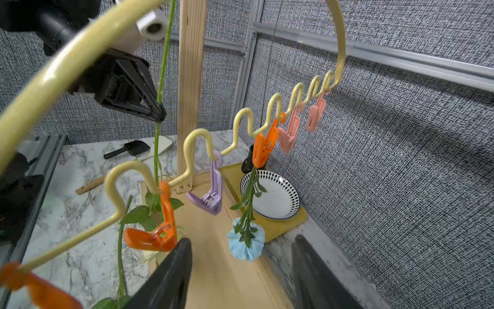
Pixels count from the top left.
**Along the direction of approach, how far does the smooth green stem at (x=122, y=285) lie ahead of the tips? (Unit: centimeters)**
13.4

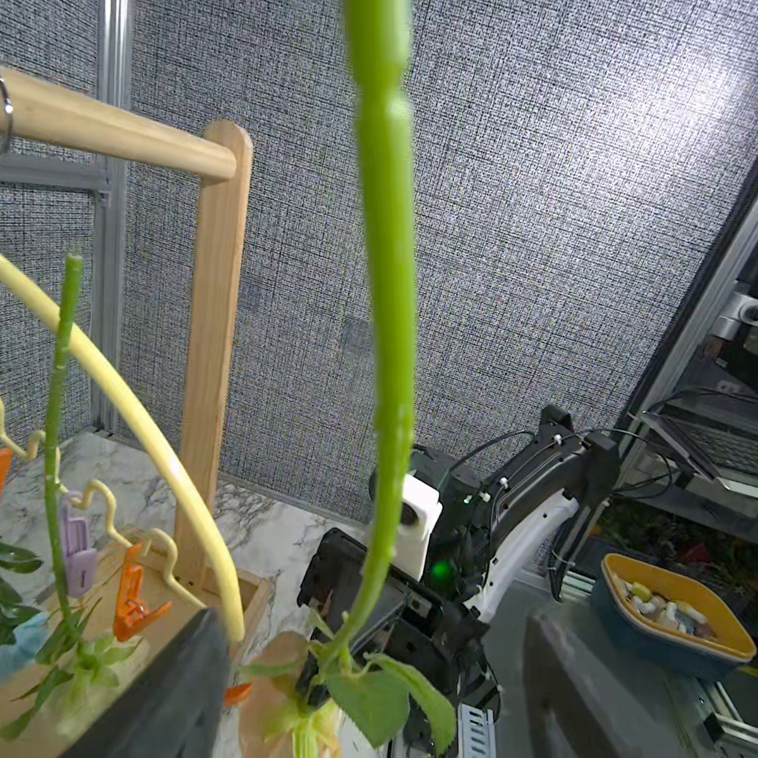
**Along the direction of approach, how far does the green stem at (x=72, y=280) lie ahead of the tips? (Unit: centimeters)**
13.3

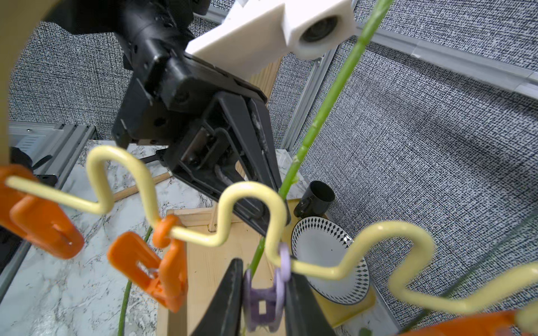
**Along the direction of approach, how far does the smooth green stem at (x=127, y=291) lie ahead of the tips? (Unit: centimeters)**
14.4

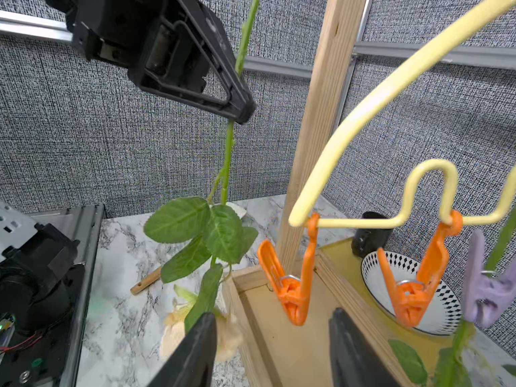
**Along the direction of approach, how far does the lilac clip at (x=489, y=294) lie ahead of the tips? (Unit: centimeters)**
1.6

